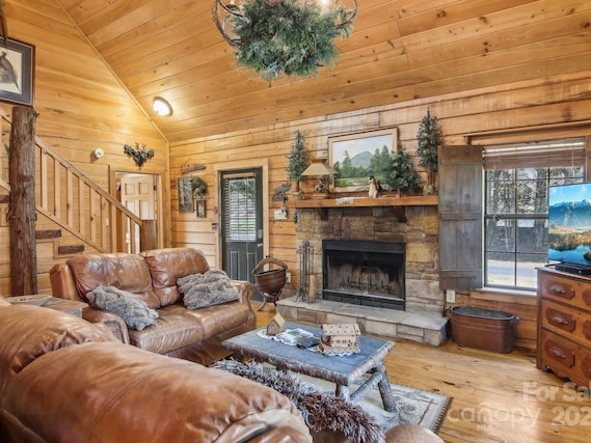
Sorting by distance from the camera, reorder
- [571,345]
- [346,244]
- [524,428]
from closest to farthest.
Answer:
1. [524,428]
2. [571,345]
3. [346,244]

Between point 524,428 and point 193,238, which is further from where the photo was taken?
point 193,238

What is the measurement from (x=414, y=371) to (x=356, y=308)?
1.29 meters

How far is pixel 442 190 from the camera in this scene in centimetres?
368

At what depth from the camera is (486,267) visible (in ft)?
12.7

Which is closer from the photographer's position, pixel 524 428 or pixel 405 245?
pixel 524 428

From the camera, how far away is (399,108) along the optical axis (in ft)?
13.6

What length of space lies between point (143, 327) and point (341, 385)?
1.58 metres

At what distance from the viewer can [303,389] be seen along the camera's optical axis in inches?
41.4

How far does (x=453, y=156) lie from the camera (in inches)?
144

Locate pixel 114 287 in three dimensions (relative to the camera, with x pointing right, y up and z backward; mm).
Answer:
(-1474, -542, -3060)

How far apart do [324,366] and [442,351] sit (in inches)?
74.4

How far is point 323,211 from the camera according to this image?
15.4 ft

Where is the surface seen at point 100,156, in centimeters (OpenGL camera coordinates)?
(-285, 96, -547)

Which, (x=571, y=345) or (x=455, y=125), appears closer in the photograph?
(x=571, y=345)

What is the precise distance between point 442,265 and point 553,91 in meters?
1.85

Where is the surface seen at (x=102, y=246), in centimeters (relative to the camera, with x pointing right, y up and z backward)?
(-233, -30, -453)

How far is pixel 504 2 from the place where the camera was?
9.79 ft

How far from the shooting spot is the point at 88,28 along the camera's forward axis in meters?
5.07

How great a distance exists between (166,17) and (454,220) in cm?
389

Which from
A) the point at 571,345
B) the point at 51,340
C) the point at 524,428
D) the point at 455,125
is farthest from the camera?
the point at 455,125

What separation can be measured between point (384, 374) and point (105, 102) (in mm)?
5394

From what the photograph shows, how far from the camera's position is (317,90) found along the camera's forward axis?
14.6 feet
